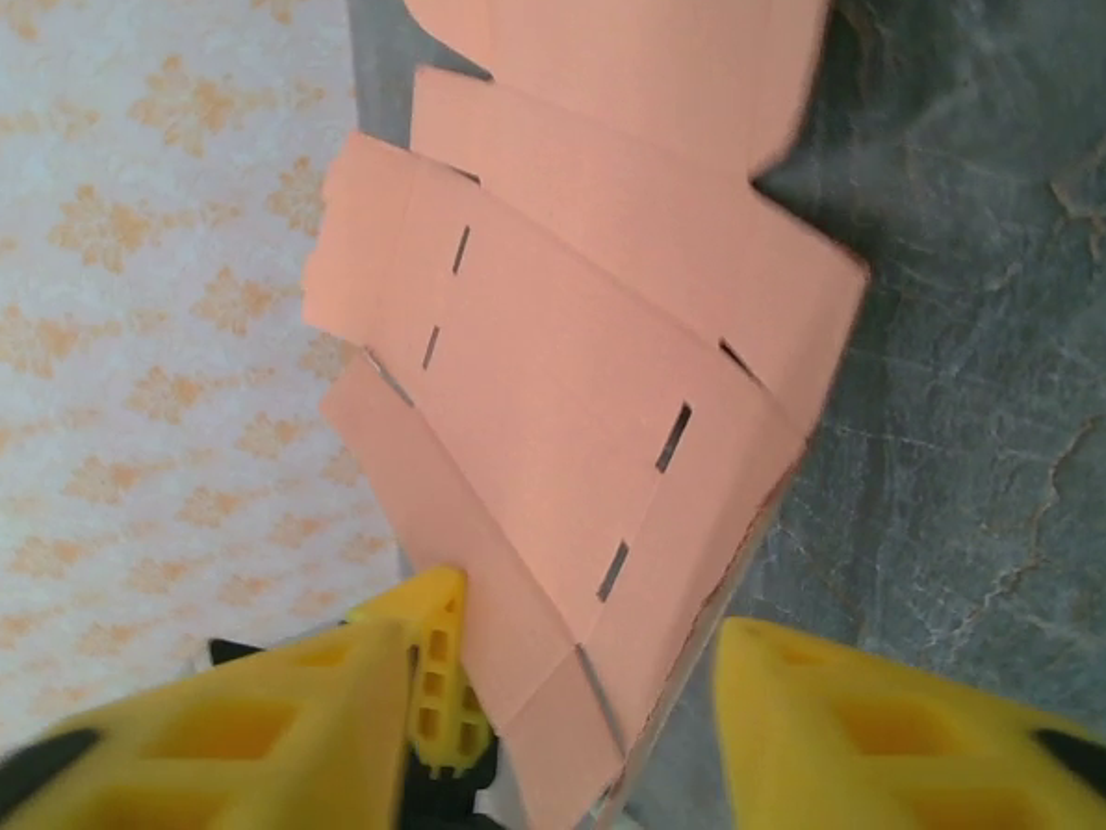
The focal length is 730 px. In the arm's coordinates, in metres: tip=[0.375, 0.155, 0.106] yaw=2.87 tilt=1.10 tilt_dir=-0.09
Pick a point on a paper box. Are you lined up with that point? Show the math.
Paper box: at (591, 348)
Spot straight below the gripper: (1021, 438)
Offset right in the image ≈ -0.119 m
Offset up in the image ≈ -0.045 m, after correcting for the viewing angle (in raw pixels, the point is above the landing spot)
Image right, in the arm's axes = (cos(yaw), sin(yaw)) = (cos(2.87), sin(2.87)) = (-0.963, 0.268)
Image up, in the arm's axes = (-sin(yaw), cos(yaw)) = (-0.268, -0.963)
Move = offset right × image right + offset up × image up = -0.119 × (-0.963, 0.268) + (-0.045) × (-0.268, -0.963) = (0.127, 0.011) m
Target = tip + move = (0.375, 0.155) + (0.127, 0.011) = (0.502, 0.166) m
Distance to move = √(0.127² + 0.011²) = 0.127 m
Lined up (within 0.02 m)? 0.127 ≥ 0.02, so no
